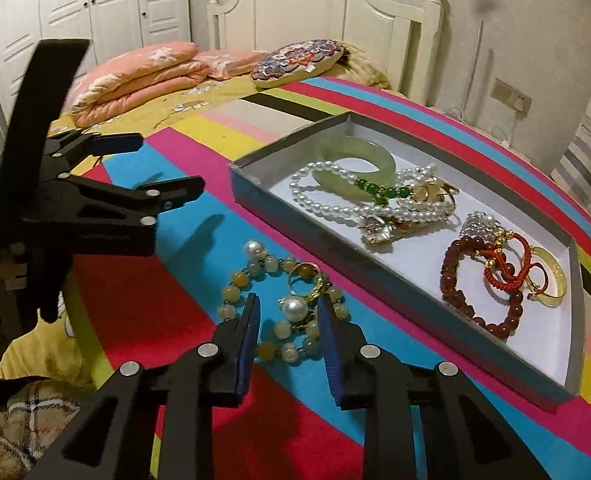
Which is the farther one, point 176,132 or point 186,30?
point 186,30

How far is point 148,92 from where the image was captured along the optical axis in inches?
34.77

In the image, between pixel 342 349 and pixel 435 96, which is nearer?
pixel 342 349

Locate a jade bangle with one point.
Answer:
(353, 158)

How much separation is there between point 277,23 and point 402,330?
62.97 inches

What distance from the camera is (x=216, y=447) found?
0.088m

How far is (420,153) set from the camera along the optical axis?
0.235m

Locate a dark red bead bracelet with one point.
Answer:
(478, 284)

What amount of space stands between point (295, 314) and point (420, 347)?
7.4 centimetres

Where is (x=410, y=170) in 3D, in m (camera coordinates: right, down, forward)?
(0.105, -0.063, 0.213)

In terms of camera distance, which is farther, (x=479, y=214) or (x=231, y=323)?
(x=479, y=214)

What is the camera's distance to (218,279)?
0.500ft

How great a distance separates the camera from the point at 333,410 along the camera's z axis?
0.342 ft

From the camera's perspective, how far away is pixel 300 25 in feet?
3.335

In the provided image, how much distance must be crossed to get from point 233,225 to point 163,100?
1.041m

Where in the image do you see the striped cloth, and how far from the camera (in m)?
(268, 427), 0.098 m

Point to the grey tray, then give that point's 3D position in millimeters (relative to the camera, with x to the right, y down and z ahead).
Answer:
(411, 292), at (59, 27, 122)

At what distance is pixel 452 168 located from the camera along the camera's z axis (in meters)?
0.218

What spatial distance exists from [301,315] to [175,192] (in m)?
0.106

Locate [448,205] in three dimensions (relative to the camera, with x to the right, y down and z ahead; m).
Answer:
(0.119, -0.026, 0.175)

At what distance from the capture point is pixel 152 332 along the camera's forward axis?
0.412ft

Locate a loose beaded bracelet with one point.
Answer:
[281, 301]
